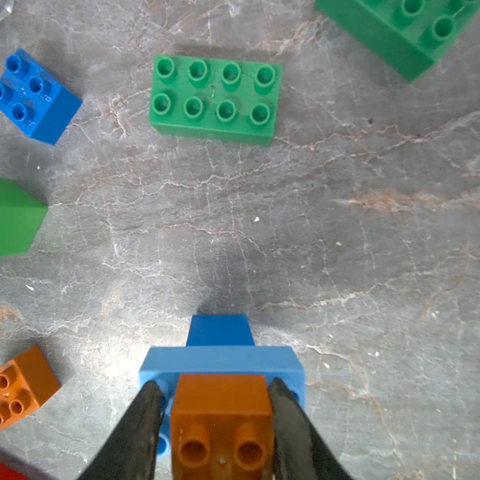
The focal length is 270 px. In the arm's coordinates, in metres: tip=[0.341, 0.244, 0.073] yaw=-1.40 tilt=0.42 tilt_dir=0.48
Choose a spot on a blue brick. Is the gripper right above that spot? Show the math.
Blue brick: at (219, 331)
Spot straight below the gripper: (215, 392)
Offset right in the picture ≈ -0.005 m
Offset up in the picture ≈ 0.002 m
Picture right, in the arm's axes = (cos(yaw), sin(yaw)) = (cos(-1.40), sin(-1.40)) = (0.170, -0.985)
Picture up, in the arm's axes = (-sin(yaw), cos(yaw)) = (0.985, 0.170)
Move = offset right · picture right + offset up · picture up = -0.005 · (0.170, -0.985) + 0.002 · (0.985, 0.170) = (0.001, 0.005) m
New position = tip + move = (0.341, 0.244) + (0.001, 0.005) = (0.342, 0.249) m
Distance to move = √(0.001² + 0.005²) = 0.005 m
Lined up (within 0.02 m)? 0.005 < 0.02, so yes
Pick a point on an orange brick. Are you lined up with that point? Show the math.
Orange brick: at (221, 411)
Spot straight below the gripper: (215, 392)
Offset right in the picture ≈ 0.003 m
Offset up in the picture ≈ 0.002 m
Picture right, in the arm's axes = (cos(yaw), sin(yaw)) = (cos(-1.40), sin(-1.40)) = (0.170, -0.985)
Picture up, in the arm's axes = (-sin(yaw), cos(yaw)) = (0.985, 0.170)
Move = offset right · picture right + offset up · picture up = 0.003 · (0.170, -0.985) + 0.002 · (0.985, 0.170) = (0.002, -0.003) m
New position = tip + move = (0.341, 0.244) + (0.002, -0.003) = (0.343, 0.241) m
Distance to move = √(0.002² + (-0.003)²) = 0.004 m
Lined up (within 0.02 m)? 0.004 < 0.02, so yes
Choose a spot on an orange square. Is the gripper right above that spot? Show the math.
Orange square: at (18, 387)
Spot straight below the gripper: (215, 392)
Offset right in the picture ≈ -0.125 m
Offset up in the picture ≈ -0.036 m
Picture right, in the arm's axes = (cos(yaw), sin(yaw)) = (cos(-1.40), sin(-1.40)) = (0.170, -0.985)
Picture up, in the arm's axes = (-sin(yaw), cos(yaw)) = (0.985, 0.170)
Move = offset right · picture right + offset up · picture up = -0.125 · (0.170, -0.985) + (-0.036) · (0.985, 0.170) = (-0.057, 0.117) m
New position = tip + move = (0.341, 0.244) + (-0.057, 0.117) = (0.284, 0.361) m
Distance to move = √((-0.057)² + 0.117²) = 0.130 m
Lined up (within 0.02 m)? 0.130 ≥ 0.02, so no
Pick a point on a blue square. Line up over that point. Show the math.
Blue square: at (33, 95)
Spot straight below the gripper: (215, 392)
Offset right in the picture ≈ -0.105 m
Offset up in the picture ≈ 0.119 m
Picture right, in the arm's axes = (cos(yaw), sin(yaw)) = (cos(-1.40), sin(-1.40)) = (0.170, -0.985)
Picture up, in the arm's axes = (-sin(yaw), cos(yaw)) = (0.985, 0.170)
Move = offset right · picture right + offset up · picture up = -0.105 · (0.170, -0.985) + 0.119 · (0.985, 0.170) = (0.099, 0.124) m
New position = tip + move = (0.341, 0.244) + (0.099, 0.124) = (0.440, 0.368) m
Distance to move = √(0.099² + 0.124²) = 0.159 m
Lined up before moving (within 0.02 m)? 0.159 ≥ 0.02, so no
